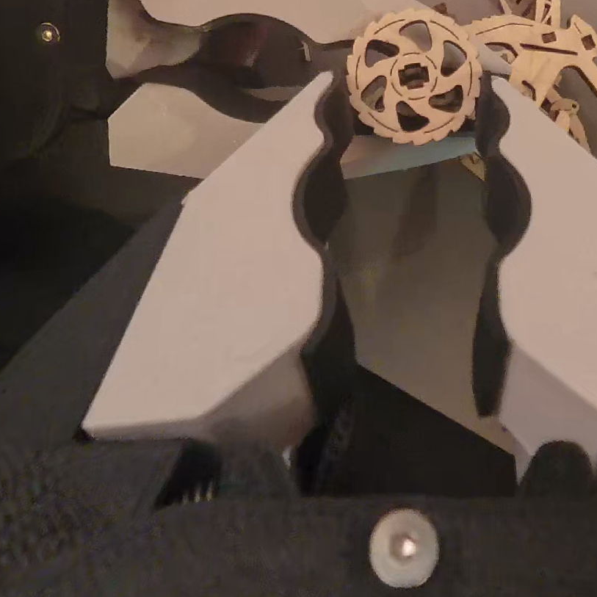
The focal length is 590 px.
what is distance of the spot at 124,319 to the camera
About 8.2cm.
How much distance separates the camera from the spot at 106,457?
About 7.0cm.
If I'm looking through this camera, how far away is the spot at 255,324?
About 7.9cm.
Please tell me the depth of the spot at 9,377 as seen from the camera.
About 7.9cm.
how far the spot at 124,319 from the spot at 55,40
About 10.1cm.
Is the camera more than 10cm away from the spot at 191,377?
Nope.
